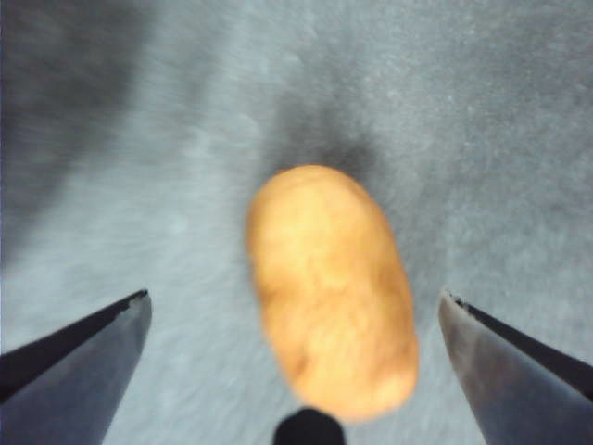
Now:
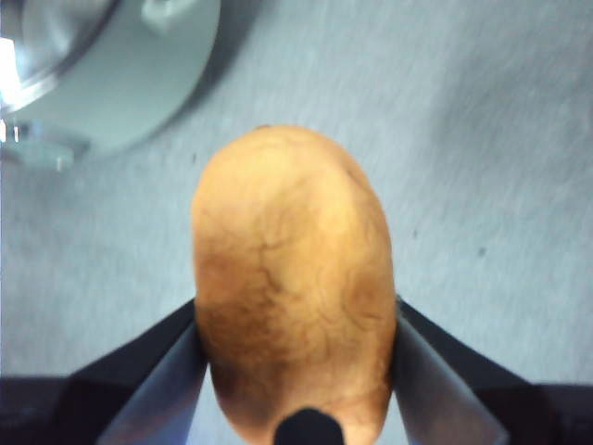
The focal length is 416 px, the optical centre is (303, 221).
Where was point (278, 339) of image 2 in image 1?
moved
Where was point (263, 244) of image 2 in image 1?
moved
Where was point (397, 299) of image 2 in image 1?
on the gripper
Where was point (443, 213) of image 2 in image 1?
out of view
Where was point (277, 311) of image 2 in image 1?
moved
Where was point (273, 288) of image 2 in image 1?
moved
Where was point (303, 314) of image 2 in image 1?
moved
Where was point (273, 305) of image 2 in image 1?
moved
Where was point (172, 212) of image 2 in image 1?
out of view
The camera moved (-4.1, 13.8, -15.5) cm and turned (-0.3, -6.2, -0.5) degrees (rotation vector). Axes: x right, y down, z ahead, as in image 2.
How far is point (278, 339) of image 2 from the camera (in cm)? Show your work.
Match in image 1: it moved, so can't triangulate
Depth: about 9.2 cm
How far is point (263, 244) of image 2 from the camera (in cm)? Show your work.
Match in image 1: it moved, so can't triangulate
Depth: about 8.9 cm
